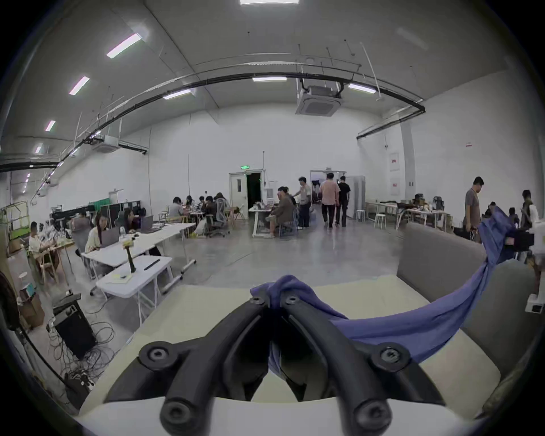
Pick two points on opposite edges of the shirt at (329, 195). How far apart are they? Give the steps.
Actual span ≈ 78.3 cm
Edge pixels: (329, 179), (329, 205)
Span in the image = 205 − 179 = 26 px
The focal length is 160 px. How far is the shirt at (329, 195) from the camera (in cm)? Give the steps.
Depth = focal length × actual span ÷ span in the image = 160 × 78.3 ÷ 26 = 481.8 cm
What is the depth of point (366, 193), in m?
6.97
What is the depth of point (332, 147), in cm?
657.2
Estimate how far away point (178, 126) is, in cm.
610.9
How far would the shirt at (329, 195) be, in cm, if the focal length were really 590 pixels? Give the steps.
Depth = focal length × actual span ÷ span in the image = 590 × 78.3 ÷ 26 = 1776.8 cm
